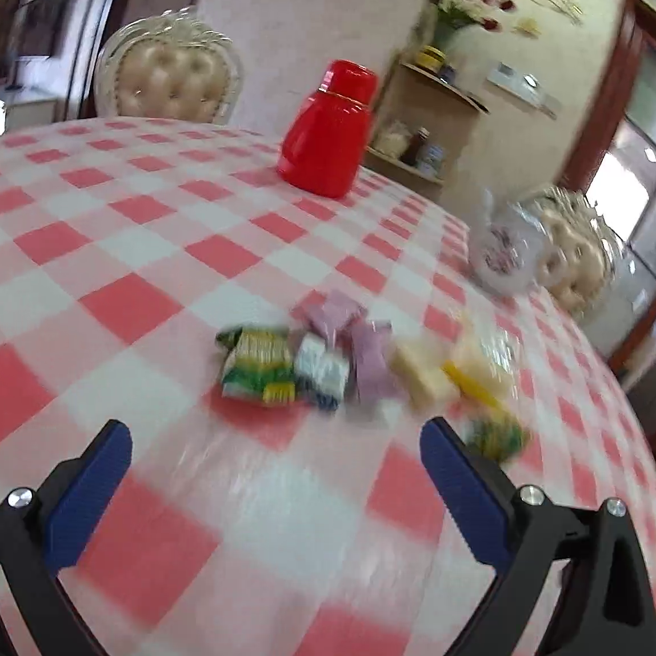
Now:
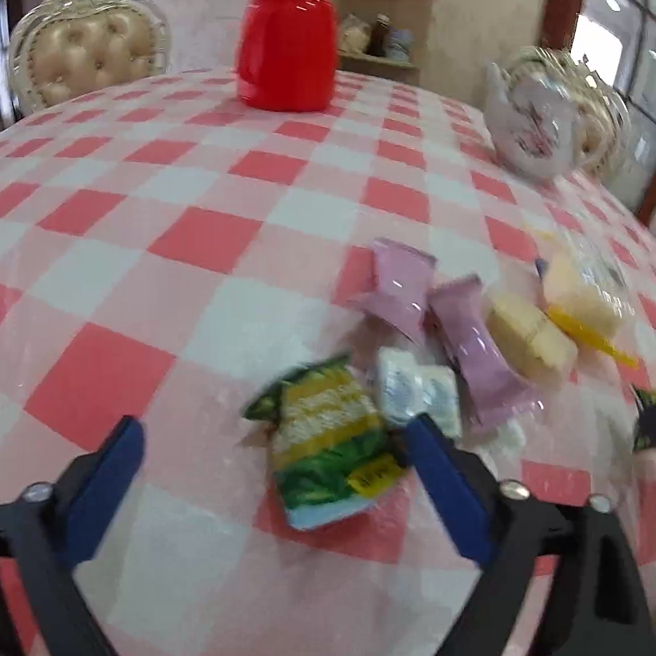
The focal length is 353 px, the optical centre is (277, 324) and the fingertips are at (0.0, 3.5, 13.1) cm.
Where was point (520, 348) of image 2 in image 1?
[408, 374]
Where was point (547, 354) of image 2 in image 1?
[428, 383]
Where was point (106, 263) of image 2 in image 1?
[154, 246]
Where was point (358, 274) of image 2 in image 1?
[311, 304]
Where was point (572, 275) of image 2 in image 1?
[471, 346]
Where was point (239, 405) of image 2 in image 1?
[214, 341]
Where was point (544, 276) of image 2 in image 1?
[453, 346]
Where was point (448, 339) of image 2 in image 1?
[354, 348]
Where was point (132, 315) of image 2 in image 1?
[163, 279]
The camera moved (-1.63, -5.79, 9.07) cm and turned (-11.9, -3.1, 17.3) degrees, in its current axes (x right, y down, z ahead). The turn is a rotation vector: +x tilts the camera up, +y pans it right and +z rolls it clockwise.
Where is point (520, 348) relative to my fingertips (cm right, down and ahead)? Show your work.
Same point in image 1: (408, 374)
Lens distortion: too large to triangulate
Depth by eye: about 15.1 cm
Right of the camera: about 12.6 cm
Down from the camera: about 1.3 cm
From the fingertips = (right, down, depth) - fingertips = (12.6, 1.3, 15.1) - (0.0, 3.5, 13.1) = (12.6, -2.2, 2.0) cm
Between the fingers? no
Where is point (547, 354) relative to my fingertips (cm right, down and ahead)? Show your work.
Same point in image 1: (428, 383)
Lens distortion: too large to triangulate
Depth by eye: about 14.3 cm
Right of the camera: about 14.0 cm
Down from the camera: about 1.5 cm
From the fingertips = (right, down, depth) - fingertips = (14.0, 1.5, 14.3) - (0.0, 3.5, 13.1) = (14.0, -2.0, 1.2) cm
Between the fingers? no
